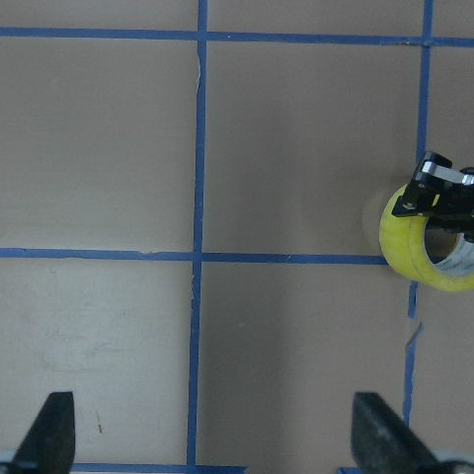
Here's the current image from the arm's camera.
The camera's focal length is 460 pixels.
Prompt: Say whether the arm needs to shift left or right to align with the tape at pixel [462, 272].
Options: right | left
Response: right

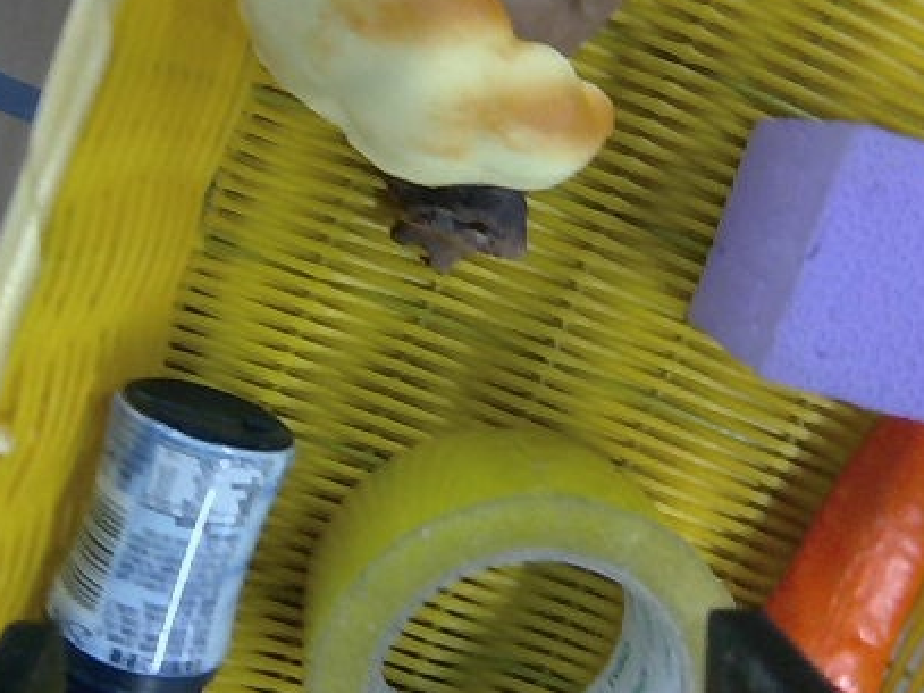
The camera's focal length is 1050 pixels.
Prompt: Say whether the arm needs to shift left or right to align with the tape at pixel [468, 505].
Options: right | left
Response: right

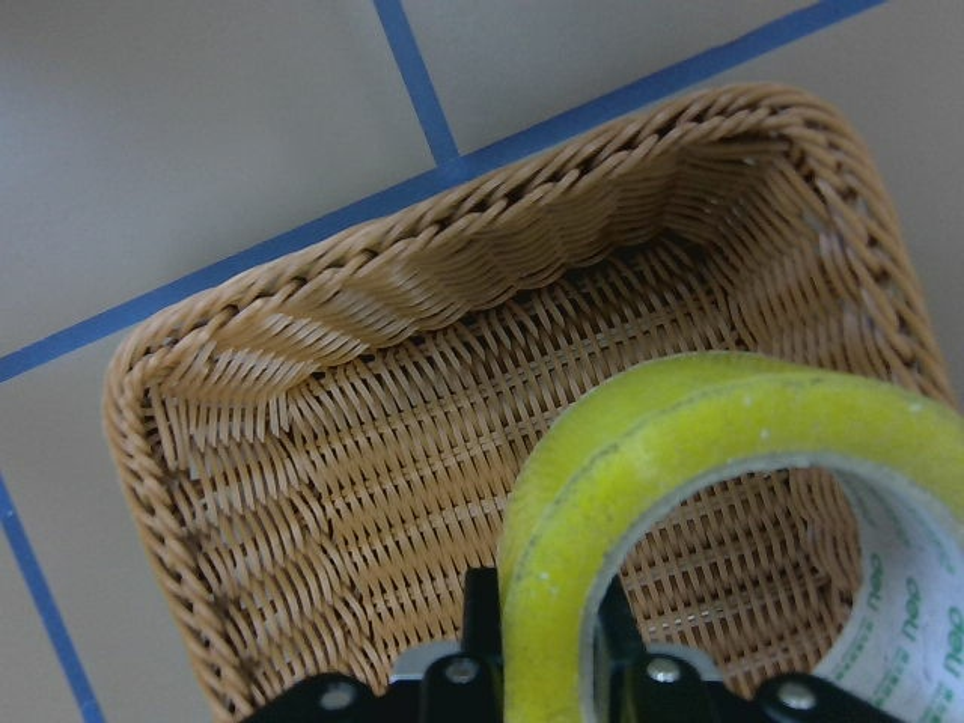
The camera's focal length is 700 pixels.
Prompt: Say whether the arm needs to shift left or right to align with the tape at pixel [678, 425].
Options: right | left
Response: right

